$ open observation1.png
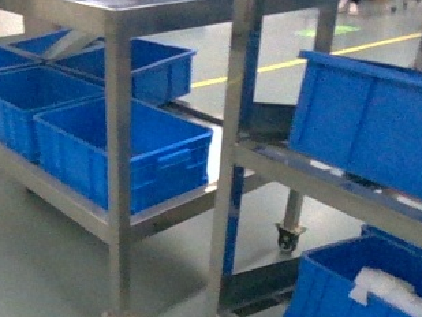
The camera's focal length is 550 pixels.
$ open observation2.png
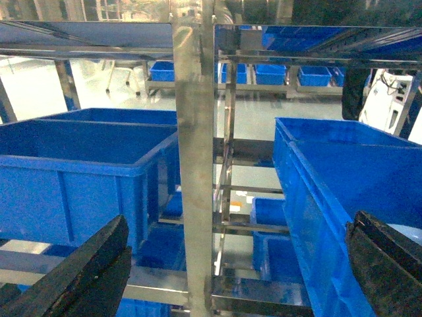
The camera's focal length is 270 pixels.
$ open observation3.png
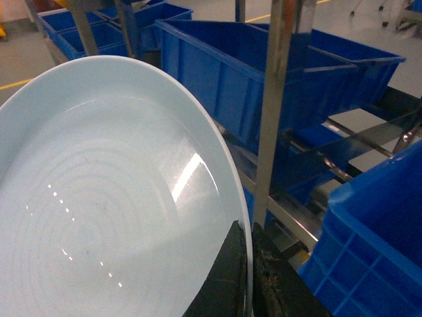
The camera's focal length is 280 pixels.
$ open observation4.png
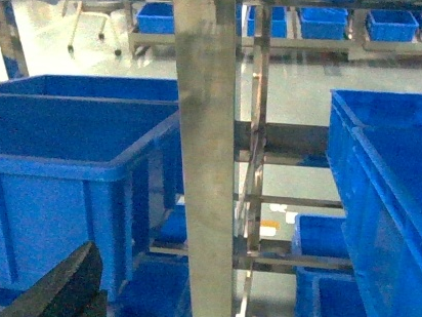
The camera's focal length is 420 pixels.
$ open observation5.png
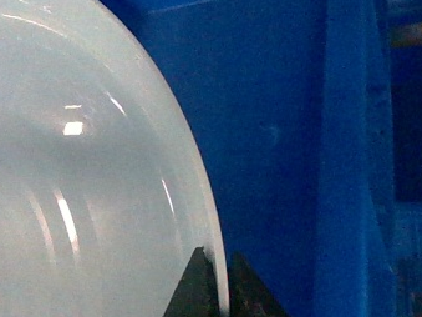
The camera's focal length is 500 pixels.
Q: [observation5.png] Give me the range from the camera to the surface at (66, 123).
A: 12.1 cm
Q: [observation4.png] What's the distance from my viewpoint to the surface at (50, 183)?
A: 43.9 cm
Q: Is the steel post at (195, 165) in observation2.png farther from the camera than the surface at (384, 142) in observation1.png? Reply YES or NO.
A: NO
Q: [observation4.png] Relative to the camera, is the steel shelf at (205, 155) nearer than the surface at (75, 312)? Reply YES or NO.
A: NO
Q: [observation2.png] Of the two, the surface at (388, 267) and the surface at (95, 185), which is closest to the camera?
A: the surface at (388, 267)
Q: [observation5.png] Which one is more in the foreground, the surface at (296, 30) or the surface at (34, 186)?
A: the surface at (34, 186)
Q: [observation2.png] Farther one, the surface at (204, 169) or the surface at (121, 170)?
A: the surface at (121, 170)
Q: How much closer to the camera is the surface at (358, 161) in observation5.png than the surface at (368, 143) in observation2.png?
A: 74.1 cm
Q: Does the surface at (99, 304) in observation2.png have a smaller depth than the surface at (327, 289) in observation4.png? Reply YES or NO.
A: YES
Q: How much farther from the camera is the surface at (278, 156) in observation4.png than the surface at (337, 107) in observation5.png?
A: 93.2 cm
